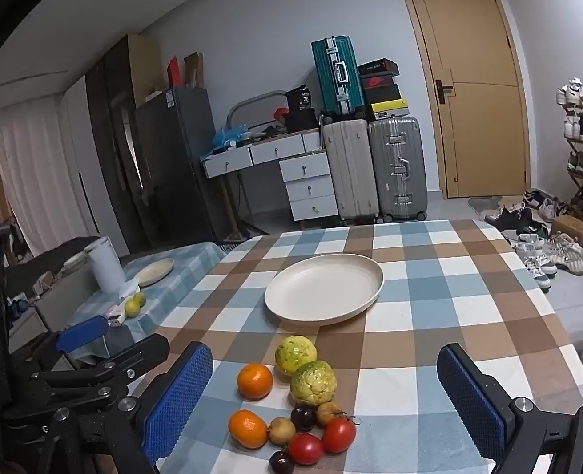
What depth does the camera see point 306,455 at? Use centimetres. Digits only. 17.9
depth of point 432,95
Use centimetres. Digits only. 193.1
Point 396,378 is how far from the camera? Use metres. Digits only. 0.255
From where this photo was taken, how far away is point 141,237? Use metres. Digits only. 2.766
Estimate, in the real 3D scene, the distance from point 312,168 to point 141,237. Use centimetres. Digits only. 207.9
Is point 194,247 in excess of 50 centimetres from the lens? Yes.
